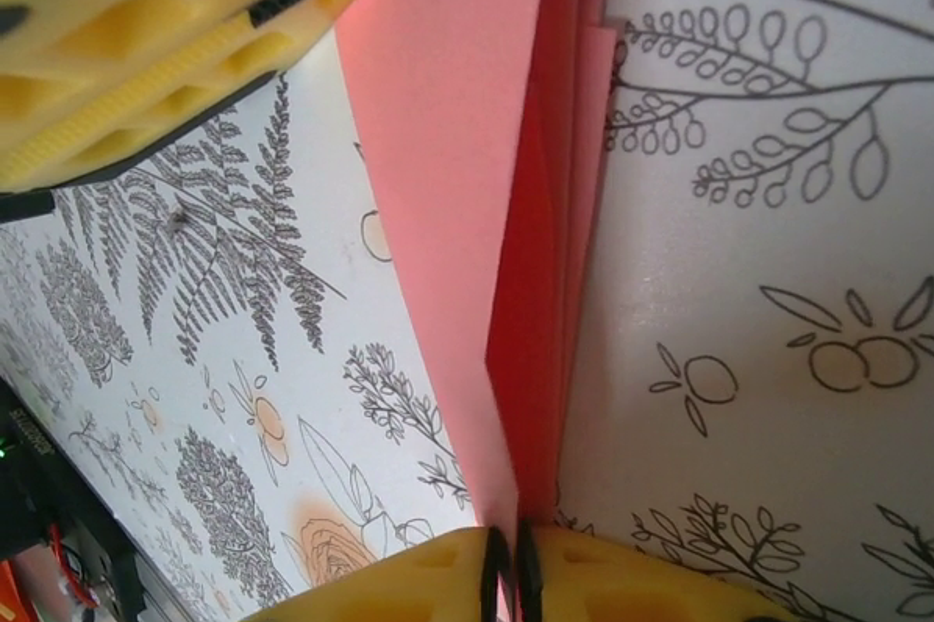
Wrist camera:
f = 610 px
Right now, the paper seen at (x=786, y=405) is 0.050 meters from the gripper tips.
